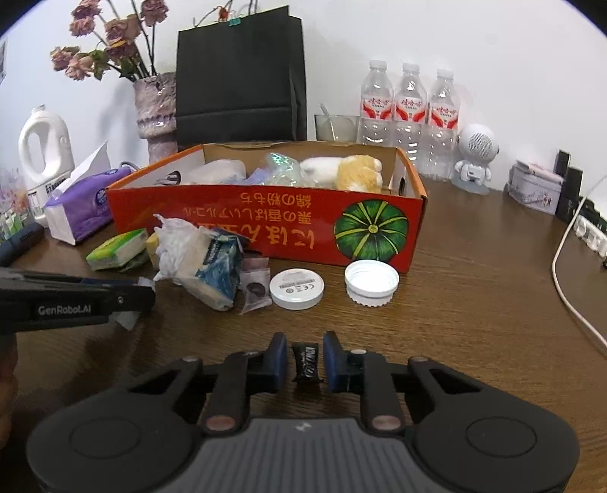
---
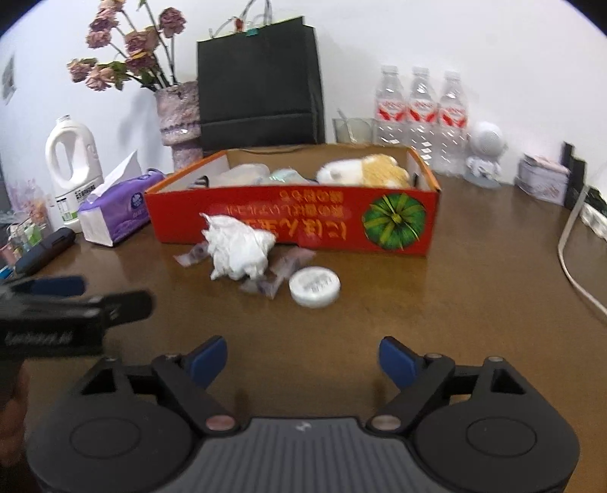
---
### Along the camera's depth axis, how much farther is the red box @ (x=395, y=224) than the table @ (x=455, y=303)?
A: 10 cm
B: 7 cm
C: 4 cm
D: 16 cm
C

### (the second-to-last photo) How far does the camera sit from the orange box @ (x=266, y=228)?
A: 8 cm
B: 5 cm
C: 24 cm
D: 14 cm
C

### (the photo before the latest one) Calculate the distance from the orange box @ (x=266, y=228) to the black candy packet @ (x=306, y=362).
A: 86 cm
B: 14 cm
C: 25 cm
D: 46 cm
B

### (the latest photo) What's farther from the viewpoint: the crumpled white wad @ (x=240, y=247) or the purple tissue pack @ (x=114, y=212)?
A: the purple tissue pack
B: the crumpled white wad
A

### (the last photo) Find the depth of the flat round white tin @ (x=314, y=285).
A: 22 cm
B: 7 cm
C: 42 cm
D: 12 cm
A

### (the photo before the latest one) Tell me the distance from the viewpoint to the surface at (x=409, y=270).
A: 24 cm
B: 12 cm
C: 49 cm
A

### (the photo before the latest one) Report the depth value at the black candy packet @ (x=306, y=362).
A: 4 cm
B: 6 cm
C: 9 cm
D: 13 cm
D

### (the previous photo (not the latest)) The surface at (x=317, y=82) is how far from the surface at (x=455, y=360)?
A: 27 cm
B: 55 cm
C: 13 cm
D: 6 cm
B

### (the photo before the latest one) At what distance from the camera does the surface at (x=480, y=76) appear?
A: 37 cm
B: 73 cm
A

